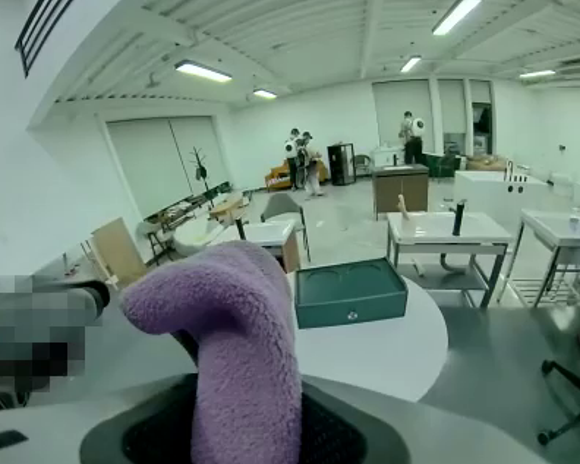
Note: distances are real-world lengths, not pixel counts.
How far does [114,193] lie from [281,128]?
443.7 cm

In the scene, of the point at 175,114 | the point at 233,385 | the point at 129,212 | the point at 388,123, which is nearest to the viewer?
the point at 233,385

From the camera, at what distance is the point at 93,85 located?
209.0 cm

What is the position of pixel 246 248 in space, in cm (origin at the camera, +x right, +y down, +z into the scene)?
(-2.2, 0.8, 11.5)

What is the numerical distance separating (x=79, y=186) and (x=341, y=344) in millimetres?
3662

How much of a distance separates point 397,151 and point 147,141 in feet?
17.852

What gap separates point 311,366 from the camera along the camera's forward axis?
38.9 cm

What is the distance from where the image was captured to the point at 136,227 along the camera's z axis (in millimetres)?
3187

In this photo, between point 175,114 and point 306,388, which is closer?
point 306,388

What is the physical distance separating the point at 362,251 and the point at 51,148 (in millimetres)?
4299

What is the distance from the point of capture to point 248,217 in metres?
4.755

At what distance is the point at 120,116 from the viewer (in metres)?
2.957

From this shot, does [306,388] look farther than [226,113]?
No

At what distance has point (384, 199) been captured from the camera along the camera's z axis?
3.367m

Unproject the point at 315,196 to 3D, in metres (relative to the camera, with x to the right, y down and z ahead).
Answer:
(0.597, -0.812, 5.206)

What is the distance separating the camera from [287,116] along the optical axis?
569.7cm

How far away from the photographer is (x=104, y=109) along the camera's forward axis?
265.9 centimetres
